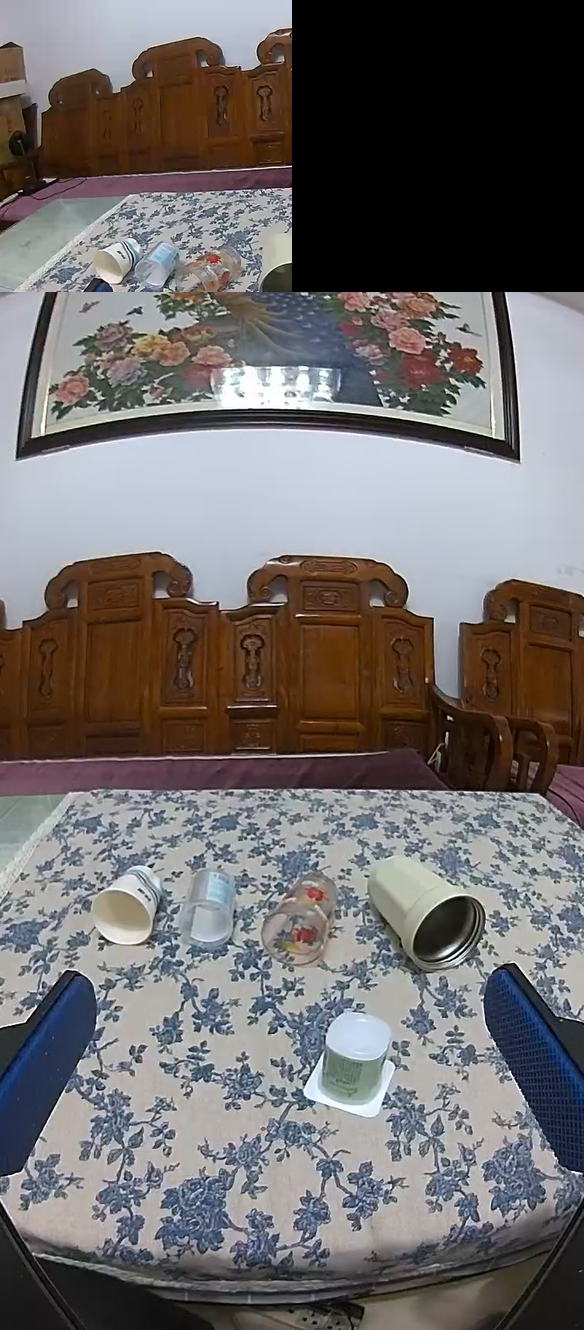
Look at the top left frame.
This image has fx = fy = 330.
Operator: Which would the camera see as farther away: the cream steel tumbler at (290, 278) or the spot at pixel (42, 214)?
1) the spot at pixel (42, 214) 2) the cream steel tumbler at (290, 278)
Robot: 1
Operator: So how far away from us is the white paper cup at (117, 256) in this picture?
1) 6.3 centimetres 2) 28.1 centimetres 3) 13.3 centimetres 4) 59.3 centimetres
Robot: 4
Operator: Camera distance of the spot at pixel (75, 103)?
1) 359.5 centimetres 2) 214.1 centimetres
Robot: 2
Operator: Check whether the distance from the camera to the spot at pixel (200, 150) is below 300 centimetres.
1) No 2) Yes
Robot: 2
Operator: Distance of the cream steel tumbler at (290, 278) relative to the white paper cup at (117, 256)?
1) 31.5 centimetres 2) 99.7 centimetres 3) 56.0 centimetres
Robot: 1
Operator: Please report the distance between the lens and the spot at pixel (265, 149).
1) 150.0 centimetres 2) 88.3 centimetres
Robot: 1
